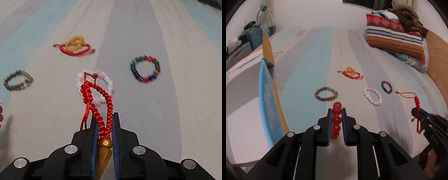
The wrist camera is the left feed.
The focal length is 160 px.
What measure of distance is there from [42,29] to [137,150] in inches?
17.84

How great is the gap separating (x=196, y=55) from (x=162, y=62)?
9.6cm

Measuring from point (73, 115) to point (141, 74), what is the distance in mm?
142

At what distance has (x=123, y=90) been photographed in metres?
0.28

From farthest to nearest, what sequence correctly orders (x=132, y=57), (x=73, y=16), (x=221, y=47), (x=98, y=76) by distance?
1. (x=73, y=16)
2. (x=221, y=47)
3. (x=132, y=57)
4. (x=98, y=76)

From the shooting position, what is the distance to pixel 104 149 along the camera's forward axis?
0.10m

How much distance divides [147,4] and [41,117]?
1.724 feet

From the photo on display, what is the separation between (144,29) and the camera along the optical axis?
1.331ft

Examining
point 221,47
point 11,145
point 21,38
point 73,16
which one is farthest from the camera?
point 73,16

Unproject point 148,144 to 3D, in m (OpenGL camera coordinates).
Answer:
(0.053, -0.077, -0.216)

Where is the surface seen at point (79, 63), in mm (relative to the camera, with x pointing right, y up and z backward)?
(-63, 53, -317)

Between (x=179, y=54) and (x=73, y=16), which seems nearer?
(x=179, y=54)

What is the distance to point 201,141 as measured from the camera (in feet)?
0.69

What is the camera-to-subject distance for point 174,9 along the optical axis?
51.1 cm

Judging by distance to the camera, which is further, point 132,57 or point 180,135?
point 132,57

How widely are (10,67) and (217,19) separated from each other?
2.290ft

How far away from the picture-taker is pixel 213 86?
10.77 inches

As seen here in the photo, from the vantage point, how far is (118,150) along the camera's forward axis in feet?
0.26

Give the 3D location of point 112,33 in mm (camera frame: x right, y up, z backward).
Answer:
(4, 142, -391)

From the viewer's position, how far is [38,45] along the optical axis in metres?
0.36

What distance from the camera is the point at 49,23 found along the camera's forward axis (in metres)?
0.45

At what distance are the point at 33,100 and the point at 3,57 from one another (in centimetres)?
18.6
